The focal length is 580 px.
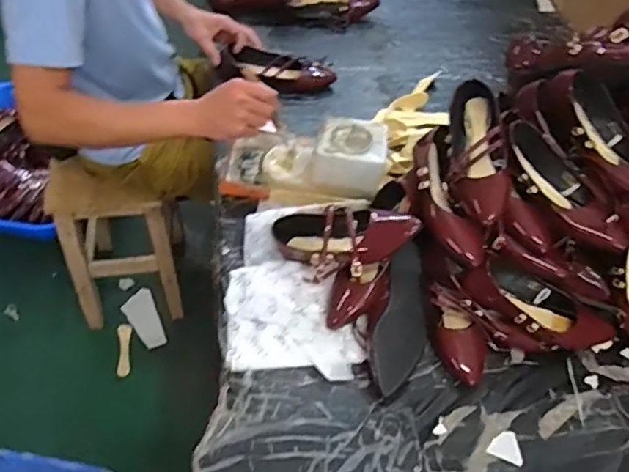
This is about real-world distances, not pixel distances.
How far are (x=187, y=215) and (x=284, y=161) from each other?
0.827 m

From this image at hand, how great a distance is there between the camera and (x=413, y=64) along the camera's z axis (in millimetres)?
1281

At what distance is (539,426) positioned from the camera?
791 millimetres

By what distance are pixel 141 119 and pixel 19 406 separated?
3.546 feet

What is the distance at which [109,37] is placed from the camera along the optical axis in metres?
0.933

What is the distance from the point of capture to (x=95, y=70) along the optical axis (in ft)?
3.207

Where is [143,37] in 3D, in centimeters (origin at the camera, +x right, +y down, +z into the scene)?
(-29.4, -34.2, 98.8)

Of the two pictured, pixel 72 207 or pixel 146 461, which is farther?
pixel 146 461

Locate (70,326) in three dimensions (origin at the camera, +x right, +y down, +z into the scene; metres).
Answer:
(-0.669, 0.248, 1.578)

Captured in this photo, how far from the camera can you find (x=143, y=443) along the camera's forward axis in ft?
4.885

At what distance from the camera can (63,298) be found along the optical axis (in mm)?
1594

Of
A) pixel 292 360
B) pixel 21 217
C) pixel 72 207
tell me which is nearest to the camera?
pixel 292 360

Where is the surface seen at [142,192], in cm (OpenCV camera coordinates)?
(-36.7, -9.3, 122.8)

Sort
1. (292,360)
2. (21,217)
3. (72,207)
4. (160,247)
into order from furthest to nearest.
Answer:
(21,217), (160,247), (72,207), (292,360)

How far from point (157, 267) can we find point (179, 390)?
0.353 m

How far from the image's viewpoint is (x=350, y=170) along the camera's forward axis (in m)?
0.927

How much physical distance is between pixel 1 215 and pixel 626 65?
5.195 feet

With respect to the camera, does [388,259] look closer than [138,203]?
Yes

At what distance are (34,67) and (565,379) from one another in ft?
2.891

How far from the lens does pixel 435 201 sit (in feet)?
2.721

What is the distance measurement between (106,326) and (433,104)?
1.044m

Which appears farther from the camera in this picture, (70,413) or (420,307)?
(70,413)

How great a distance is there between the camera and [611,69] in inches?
32.16
